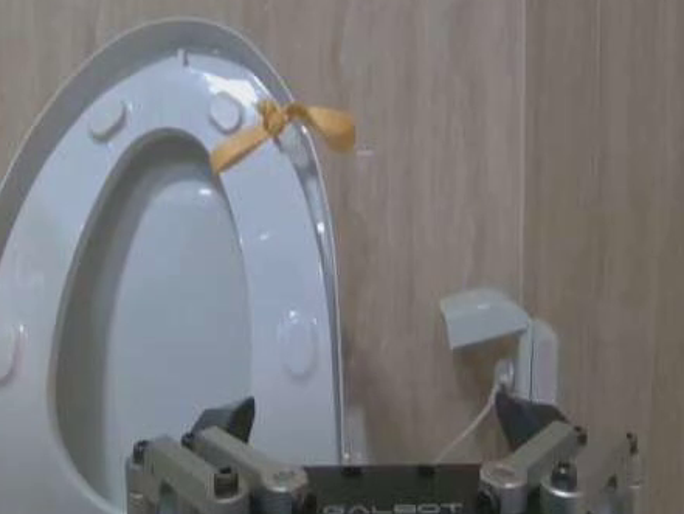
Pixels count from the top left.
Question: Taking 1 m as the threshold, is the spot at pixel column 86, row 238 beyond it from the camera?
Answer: no

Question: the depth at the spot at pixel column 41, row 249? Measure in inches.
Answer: The camera is 21 in from the spot at pixel column 41, row 249.

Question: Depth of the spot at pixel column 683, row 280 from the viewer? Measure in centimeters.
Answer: The depth is 43 cm.

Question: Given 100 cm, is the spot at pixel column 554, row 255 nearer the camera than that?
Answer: yes

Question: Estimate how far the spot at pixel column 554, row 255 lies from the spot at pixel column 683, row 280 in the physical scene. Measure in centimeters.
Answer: My estimate is 28 cm.

